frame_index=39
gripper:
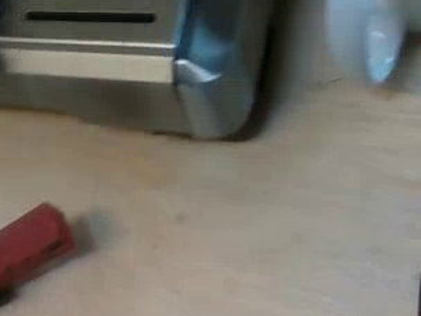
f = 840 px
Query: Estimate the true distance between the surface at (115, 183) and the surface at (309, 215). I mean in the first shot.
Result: ~3.8 inches
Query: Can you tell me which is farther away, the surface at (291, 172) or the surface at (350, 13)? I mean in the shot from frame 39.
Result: the surface at (291, 172)
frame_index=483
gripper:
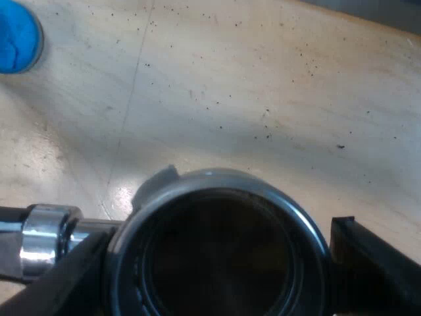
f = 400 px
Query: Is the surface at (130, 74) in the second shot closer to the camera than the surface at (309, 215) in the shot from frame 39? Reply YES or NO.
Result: YES
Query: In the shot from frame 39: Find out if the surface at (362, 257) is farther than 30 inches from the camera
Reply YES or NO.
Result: NO
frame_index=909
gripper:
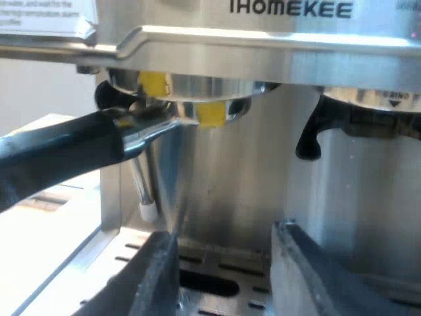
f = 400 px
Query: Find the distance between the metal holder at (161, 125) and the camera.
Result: ~8.8 inches
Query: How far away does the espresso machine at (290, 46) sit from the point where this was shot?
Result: ~5.5 inches
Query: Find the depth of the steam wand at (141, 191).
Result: ~12.4 inches
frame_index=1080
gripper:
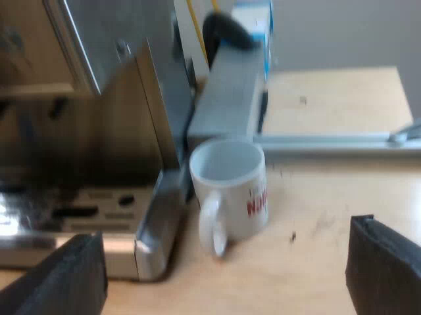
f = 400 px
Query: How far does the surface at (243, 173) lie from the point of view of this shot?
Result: ~17.9 inches
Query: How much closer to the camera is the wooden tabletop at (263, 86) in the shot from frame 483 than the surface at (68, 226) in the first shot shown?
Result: 4.6 inches
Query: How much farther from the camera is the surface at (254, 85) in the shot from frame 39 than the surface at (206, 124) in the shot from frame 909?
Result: 6.5 inches
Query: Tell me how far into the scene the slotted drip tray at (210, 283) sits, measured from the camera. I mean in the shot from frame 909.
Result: ~11.5 inches
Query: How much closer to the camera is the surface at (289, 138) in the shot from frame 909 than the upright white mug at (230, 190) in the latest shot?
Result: 4.7 inches
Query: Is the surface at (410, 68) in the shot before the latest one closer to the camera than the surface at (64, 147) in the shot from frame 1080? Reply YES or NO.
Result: YES
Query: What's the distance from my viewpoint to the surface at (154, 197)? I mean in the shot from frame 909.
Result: ~12.7 inches
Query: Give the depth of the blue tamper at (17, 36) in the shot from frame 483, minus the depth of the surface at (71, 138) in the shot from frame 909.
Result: 3.1 inches
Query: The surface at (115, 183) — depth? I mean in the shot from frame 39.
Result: ~15.8 inches
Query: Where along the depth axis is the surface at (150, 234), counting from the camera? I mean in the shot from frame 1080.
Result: ~16.2 inches
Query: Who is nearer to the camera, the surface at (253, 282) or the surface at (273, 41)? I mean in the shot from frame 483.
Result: the surface at (253, 282)
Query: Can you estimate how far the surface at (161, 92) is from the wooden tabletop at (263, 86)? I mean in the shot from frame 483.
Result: ~2.7 inches
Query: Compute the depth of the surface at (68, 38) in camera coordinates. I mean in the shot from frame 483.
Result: ~11.0 inches
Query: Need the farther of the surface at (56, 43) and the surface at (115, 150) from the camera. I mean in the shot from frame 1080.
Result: the surface at (115, 150)
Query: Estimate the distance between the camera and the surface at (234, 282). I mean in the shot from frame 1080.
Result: ~16.2 inches
